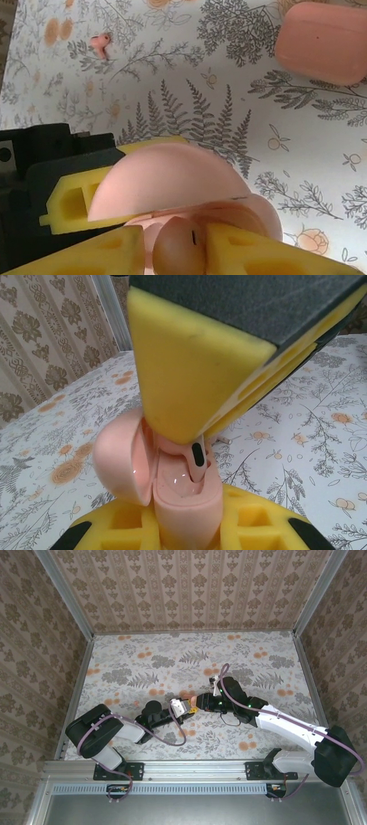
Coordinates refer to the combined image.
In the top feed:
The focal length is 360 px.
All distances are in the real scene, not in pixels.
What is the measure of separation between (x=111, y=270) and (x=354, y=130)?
0.604ft

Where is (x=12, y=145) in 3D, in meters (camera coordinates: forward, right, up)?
(0.149, -0.074, -0.003)

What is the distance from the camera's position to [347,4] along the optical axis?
215 millimetres

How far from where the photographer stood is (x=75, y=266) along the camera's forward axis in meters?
0.07

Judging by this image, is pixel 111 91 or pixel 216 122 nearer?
pixel 216 122

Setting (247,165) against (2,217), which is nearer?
(2,217)

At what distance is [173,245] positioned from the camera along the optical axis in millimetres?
90

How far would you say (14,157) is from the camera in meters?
0.15

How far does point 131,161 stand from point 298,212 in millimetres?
169

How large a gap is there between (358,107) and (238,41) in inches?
3.95

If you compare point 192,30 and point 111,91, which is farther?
point 111,91

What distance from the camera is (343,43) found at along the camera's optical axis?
19.6 cm

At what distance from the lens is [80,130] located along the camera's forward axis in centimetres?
40.6

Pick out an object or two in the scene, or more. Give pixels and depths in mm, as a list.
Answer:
- closed coral case (329, 43): 201 mm
- open case (177, 183): 84 mm

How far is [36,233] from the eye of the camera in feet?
0.42

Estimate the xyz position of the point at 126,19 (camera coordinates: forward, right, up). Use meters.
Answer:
(0.362, -0.060, 0.124)

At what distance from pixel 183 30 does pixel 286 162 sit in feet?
0.48

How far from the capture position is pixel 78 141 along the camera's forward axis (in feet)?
0.57
